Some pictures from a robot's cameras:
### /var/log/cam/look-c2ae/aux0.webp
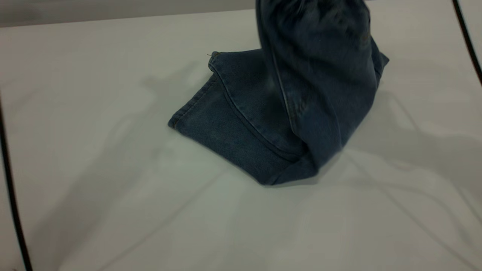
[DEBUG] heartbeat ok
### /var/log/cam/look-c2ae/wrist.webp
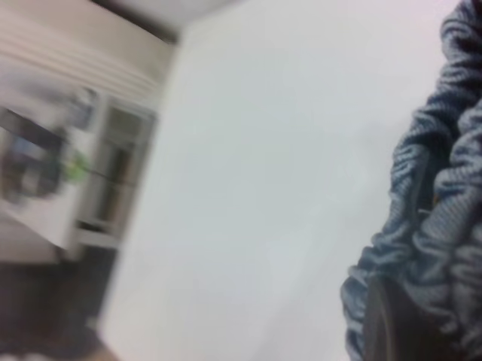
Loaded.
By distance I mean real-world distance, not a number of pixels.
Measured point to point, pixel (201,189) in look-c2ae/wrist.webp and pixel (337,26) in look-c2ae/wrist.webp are 288 mm apart.
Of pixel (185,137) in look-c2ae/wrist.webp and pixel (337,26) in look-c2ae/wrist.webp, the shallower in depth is pixel (337,26) in look-c2ae/wrist.webp.
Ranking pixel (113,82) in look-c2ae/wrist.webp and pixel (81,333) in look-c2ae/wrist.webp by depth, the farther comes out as pixel (81,333) in look-c2ae/wrist.webp.
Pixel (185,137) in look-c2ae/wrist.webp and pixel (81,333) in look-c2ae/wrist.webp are 1408 mm apart.
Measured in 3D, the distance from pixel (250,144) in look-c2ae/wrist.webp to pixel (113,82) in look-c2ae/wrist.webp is 465 mm.
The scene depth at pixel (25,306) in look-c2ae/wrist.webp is 1734 mm.
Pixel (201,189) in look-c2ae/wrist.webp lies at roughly 665 mm from the camera.
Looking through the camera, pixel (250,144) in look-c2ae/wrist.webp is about 595 mm away.
